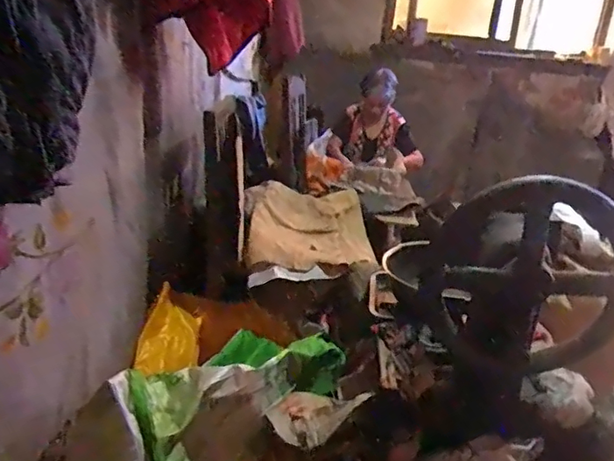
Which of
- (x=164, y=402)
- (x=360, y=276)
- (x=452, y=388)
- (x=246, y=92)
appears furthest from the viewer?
(x=246, y=92)

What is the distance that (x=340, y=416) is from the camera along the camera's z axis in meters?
1.06

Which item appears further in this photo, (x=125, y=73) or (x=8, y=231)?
(x=125, y=73)

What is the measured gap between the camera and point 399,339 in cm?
117.1

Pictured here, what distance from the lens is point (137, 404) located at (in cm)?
94.9

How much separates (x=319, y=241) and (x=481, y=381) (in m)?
0.70

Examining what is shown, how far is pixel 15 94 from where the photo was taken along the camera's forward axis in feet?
1.52

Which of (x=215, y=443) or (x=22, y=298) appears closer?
(x=22, y=298)

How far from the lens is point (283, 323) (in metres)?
1.51

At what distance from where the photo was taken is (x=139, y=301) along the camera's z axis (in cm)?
148.2

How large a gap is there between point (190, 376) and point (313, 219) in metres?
0.82

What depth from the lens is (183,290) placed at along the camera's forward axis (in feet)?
5.03

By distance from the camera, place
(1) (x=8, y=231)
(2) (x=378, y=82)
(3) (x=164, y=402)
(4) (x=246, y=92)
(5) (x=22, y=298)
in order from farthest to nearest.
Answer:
(2) (x=378, y=82), (4) (x=246, y=92), (3) (x=164, y=402), (5) (x=22, y=298), (1) (x=8, y=231)

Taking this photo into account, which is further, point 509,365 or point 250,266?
point 250,266

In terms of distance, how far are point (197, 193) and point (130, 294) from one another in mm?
334

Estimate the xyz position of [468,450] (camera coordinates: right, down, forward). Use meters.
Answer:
(0.324, 0.443, 1.076)

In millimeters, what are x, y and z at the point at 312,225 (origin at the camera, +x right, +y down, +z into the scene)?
(17, -16, 1747)

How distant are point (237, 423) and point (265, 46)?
205.8cm

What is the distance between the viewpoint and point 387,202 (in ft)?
6.26

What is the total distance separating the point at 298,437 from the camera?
1.06 metres

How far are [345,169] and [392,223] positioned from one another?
0.26m

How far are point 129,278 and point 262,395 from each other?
21.74 inches

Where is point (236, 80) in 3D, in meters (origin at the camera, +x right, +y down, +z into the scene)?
(-0.290, -0.615, 2.191)
